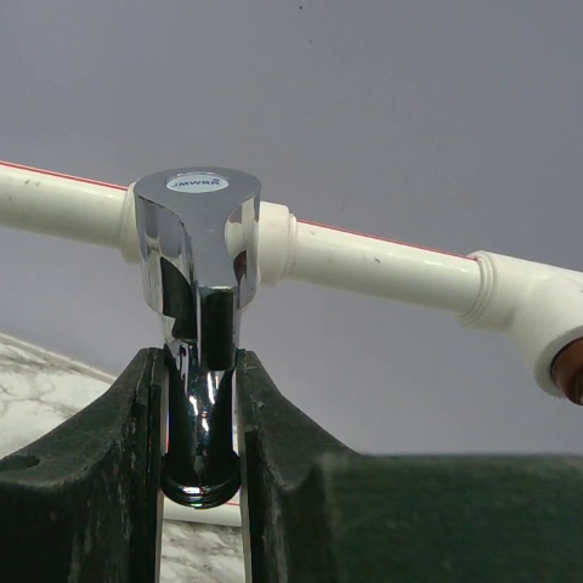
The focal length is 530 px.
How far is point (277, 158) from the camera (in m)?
0.557
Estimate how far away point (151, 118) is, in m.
0.586
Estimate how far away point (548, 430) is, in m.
0.576
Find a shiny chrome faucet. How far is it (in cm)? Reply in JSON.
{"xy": [198, 203], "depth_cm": 11.7}
